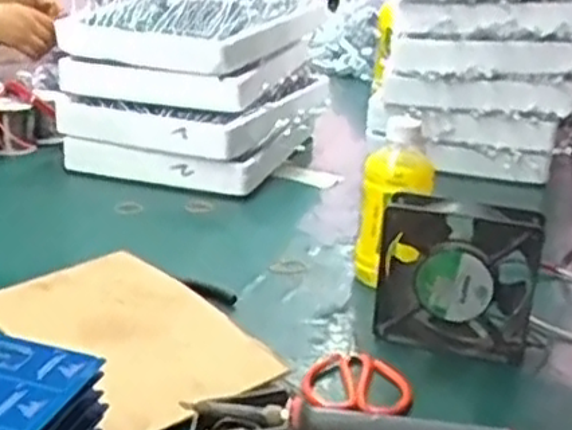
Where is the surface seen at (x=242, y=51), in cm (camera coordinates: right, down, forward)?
(-5.2, -19.5, 100.2)

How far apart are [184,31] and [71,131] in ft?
0.64

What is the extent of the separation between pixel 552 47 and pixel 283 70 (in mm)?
351

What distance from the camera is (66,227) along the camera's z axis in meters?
1.11

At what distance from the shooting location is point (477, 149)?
113.2 centimetres

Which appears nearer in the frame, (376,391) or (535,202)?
(376,391)

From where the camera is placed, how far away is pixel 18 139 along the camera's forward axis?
113.0 centimetres

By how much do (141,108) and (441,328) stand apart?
0.52 meters

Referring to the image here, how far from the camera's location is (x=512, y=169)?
44.43 inches

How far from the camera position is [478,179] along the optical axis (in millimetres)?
1150

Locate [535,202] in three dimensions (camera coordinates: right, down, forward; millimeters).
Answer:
(332, -17, 1142)

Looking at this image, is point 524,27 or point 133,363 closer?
point 133,363

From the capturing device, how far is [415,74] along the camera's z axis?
1.11 m

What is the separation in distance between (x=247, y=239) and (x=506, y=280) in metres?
0.41

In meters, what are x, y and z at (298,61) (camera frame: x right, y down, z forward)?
(0.018, -0.224, 1.228)

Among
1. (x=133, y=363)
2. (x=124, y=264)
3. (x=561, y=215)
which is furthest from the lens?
(x=561, y=215)

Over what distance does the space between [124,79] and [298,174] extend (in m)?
0.27

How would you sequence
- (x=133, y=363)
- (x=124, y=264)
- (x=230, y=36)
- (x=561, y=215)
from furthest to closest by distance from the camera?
1. (x=561, y=215)
2. (x=230, y=36)
3. (x=124, y=264)
4. (x=133, y=363)

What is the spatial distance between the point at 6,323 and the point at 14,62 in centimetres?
95.8

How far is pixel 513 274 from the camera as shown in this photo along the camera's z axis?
665mm

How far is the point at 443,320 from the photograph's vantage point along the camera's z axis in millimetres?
685

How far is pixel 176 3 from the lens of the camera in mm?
1094

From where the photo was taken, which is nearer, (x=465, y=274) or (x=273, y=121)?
(x=465, y=274)
